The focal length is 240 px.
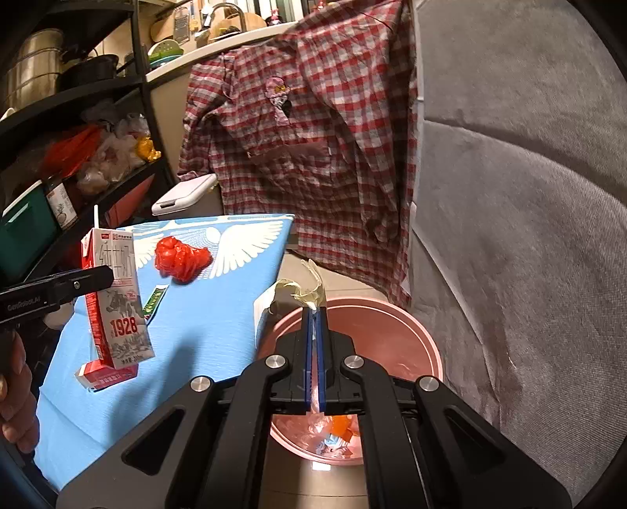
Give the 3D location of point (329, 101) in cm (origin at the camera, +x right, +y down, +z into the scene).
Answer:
(3.2, -30.7, 40.6)

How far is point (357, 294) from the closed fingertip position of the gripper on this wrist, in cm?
63.0

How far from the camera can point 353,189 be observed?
59.3 cm

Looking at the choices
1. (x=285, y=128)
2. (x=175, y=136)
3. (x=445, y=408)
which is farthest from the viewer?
(x=175, y=136)

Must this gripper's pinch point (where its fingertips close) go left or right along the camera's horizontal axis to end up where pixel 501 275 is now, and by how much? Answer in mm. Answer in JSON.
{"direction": "right", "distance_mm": 161}

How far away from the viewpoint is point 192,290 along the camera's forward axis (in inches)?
14.46

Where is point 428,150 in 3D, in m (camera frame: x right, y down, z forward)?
(0.171, -0.158, 0.305)

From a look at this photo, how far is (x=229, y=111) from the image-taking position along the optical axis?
2.082ft

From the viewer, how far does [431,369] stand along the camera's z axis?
271 mm

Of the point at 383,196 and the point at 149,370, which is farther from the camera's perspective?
the point at 383,196

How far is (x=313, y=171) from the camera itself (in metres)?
0.62

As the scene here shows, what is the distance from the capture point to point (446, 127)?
0.776 ft

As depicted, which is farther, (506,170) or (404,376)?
(404,376)

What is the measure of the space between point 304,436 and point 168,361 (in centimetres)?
32.9

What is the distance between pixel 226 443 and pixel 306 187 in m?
0.69

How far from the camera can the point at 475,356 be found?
0.653 feet

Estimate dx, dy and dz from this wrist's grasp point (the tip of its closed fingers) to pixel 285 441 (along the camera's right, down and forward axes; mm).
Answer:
(-32, 170, 82)

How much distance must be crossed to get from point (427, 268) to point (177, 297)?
0.41 m

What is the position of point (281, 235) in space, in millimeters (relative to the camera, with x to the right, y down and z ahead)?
(-59, -41, 451)

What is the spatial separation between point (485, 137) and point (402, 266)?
394mm

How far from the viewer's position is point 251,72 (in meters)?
0.55

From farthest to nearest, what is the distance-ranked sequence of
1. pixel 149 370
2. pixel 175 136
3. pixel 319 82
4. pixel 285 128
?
pixel 175 136, pixel 285 128, pixel 319 82, pixel 149 370

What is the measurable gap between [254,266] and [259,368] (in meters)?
0.32

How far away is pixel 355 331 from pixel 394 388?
1.138ft

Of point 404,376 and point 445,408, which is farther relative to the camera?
point 404,376

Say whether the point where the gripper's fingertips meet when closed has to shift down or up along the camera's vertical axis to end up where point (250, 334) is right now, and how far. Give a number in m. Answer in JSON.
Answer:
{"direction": "down", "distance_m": 0.059}

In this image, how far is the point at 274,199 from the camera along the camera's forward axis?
0.83 metres
